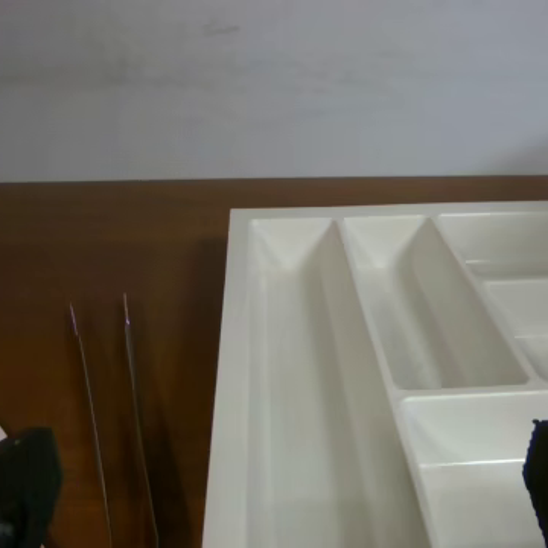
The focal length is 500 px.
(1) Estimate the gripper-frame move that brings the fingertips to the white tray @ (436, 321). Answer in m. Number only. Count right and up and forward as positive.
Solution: 0.105, -0.123, 0.248
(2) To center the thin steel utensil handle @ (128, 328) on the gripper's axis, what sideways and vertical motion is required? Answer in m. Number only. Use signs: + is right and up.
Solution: -0.128, -0.129
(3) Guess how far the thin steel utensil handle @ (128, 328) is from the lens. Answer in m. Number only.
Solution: 0.375
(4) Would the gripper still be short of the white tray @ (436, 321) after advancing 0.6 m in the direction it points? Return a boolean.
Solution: false
